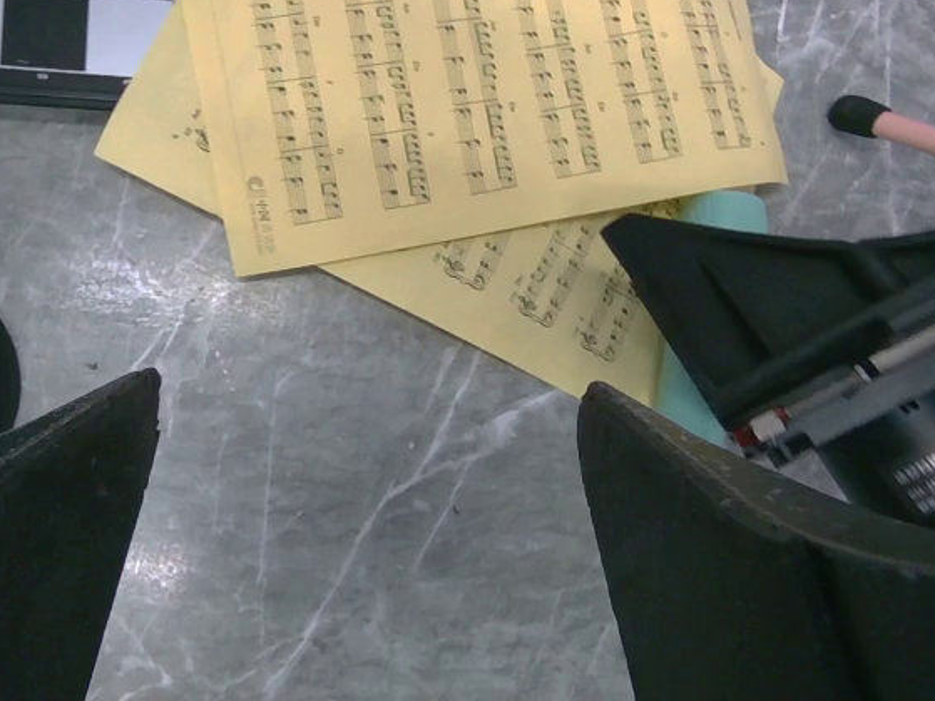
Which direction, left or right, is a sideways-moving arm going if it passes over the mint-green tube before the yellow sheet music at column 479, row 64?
left
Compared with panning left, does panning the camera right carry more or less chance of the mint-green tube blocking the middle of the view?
more
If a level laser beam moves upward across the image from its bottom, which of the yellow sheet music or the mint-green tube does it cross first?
the mint-green tube
